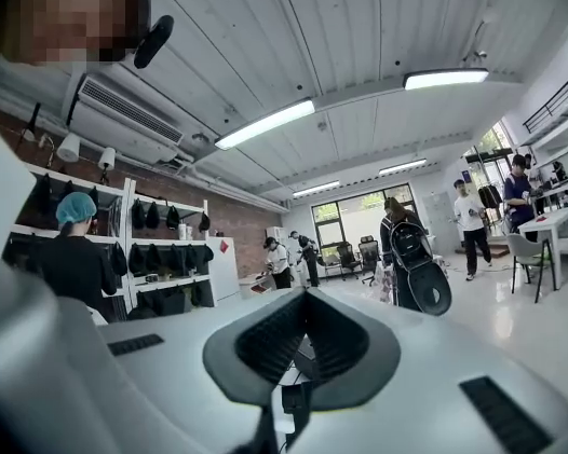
Question: Along the viewing direction, how far away is the spot at pixel [347, 84]?
a: 0.83 meters
b: 1.48 meters
Answer: b

Question: How much distance separates the camera from the spot at pixel [350, 104]?
a: 1.82 meters
b: 9.59 meters
c: 5.51 meters
d: 3.17 meters
Answer: a

Question: Determine whether the spot at pixel [185, 182] or the spot at pixel [343, 193] is closer to the camera.
a: the spot at pixel [343, 193]
b: the spot at pixel [185, 182]
Answer: b

Question: How far would I have to move to get from the spot at pixel [185, 182] to the spot at pixel [347, 84] in a straight line?
a: 0.79 meters
b: 3.07 meters
c: 1.55 meters
Answer: b

Question: am i right that the spot at pixel [336, 270] is further from camera than the spot at pixel [243, 159]
a: No
b: Yes
Answer: b

Question: Checking: how far is the spot at pixel [343, 193] from the spot at pixel [350, 104]?
a: 10.93 meters
b: 3.74 meters
c: 6.39 meters
Answer: b

Question: Give me the range from the camera to the spot at pixel [438, 95].
a: 0.26 meters
b: 0.45 meters
c: 1.36 meters
d: 0.78 meters
Answer: c

